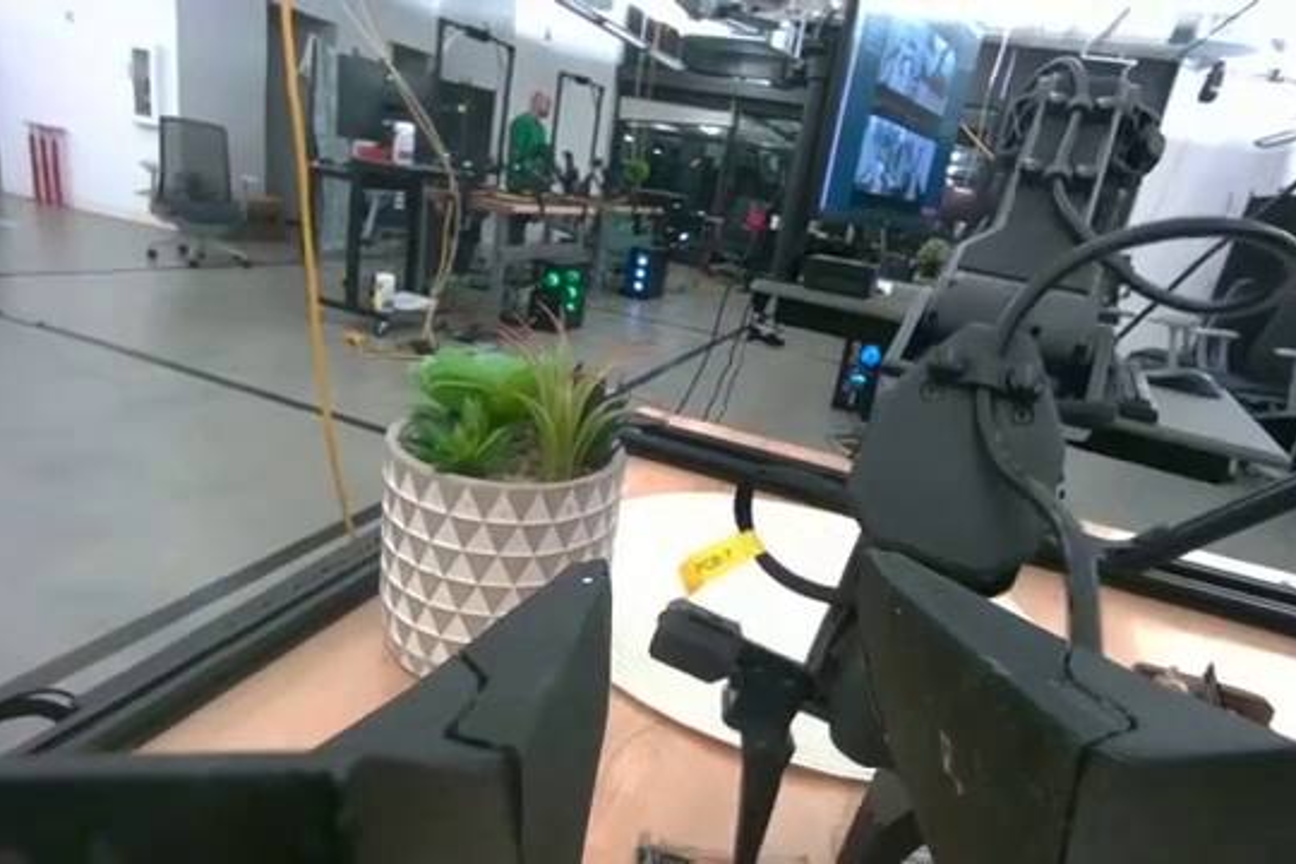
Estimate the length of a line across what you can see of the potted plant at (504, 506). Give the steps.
Physical size ~ 12.1 cm
Endpoints: (385, 506), (618, 506)
Size in the image = 618 - 385 = 233 px
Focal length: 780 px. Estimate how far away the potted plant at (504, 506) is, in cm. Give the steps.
Depth = focal length * physical size / size in the image = 780 * 12.1 / 233 = 40.5 cm
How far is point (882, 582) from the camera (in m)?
0.10
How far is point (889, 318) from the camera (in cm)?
126.4
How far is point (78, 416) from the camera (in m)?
2.73
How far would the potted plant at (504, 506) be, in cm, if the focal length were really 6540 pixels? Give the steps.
Depth = focal length * physical size / size in the image = 6540 * 12.1 / 233 = 339.6 cm
